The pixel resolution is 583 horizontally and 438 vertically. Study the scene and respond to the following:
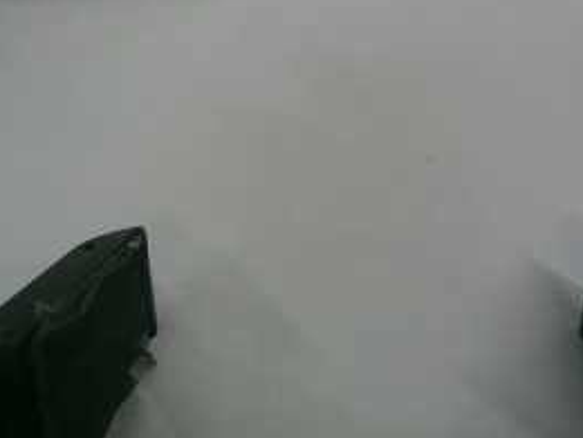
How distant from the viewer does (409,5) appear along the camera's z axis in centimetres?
14.3

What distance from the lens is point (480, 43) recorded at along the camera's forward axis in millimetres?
135

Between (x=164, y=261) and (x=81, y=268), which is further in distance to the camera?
(x=164, y=261)

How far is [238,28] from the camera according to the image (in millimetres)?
142

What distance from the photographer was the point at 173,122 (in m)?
0.129

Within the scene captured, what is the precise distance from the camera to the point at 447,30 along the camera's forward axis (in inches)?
5.45

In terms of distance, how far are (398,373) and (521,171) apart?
0.059 metres

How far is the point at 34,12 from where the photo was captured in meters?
0.149

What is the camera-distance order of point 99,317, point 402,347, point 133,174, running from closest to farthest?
1. point 99,317
2. point 402,347
3. point 133,174

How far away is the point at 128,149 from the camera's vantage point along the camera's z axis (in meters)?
0.126

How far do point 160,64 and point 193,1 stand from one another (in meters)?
0.025

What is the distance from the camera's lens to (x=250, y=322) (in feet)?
0.347

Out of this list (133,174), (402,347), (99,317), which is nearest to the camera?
(99,317)

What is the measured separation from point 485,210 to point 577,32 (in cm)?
6.8

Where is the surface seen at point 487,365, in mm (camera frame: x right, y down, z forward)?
(41, 31, 99)

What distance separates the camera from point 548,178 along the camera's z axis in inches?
4.57

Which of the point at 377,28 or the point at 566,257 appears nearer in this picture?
the point at 566,257

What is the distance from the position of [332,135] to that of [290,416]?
0.222 ft

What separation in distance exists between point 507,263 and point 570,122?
0.150 ft

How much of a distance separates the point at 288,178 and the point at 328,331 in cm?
3.9

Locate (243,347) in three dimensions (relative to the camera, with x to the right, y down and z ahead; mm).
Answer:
(-10, 27, 104)

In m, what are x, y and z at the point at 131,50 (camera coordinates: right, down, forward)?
(-0.045, -0.047, 0.140)

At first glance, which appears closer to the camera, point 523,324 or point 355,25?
point 523,324
